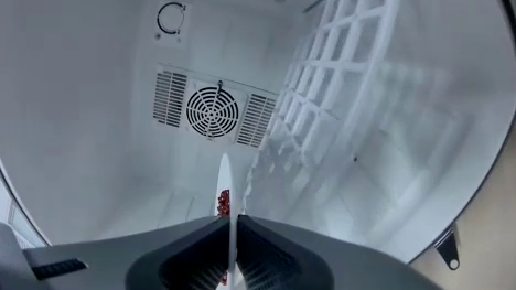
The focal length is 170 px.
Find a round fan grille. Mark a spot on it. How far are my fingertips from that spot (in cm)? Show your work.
Where the fingertips would meet: at (227, 214), depth ≈ 10.7 cm
Round fan grille: at (212, 109), depth ≈ 24.8 cm
Forward = object depth - fingertip depth = 24.8 - 10.7 = 14.1 cm
Right of the fingertips ≈ -3.2 cm
Down from the fingertips ≈ -9.3 cm
Straight-line distance = sqrt(forward^2 + right^2 + down^2) = sqrt(14.1^2 + (-3.2)^2 + (-9.3)^2) = 17.2 cm
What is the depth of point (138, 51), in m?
0.213
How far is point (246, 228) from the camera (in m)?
0.091
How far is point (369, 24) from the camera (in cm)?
7.1
